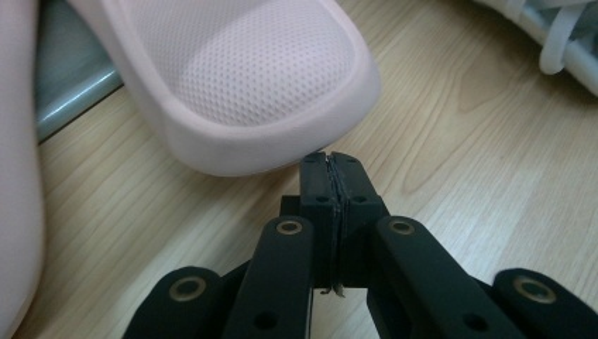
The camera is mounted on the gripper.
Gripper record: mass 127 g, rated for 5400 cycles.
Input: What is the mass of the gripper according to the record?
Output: 127 g
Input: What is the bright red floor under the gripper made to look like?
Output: It's light tan, with a wood-grain look.
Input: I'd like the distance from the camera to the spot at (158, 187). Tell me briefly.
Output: About 135 mm from the camera.
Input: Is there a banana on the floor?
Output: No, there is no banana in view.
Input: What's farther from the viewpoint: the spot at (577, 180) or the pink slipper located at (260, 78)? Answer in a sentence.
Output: The farther one is the spot at (577, 180).
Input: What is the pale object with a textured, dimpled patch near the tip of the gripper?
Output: It is a slipper.
